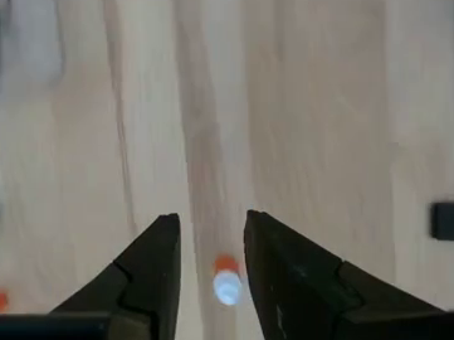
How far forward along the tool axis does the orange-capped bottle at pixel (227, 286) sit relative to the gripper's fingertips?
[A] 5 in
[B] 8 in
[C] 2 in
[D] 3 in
A
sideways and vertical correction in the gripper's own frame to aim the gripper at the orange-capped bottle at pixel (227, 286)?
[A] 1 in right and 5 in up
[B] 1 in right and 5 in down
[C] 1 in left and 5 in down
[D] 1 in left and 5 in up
B
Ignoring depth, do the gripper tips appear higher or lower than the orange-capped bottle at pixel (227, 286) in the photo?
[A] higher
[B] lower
A
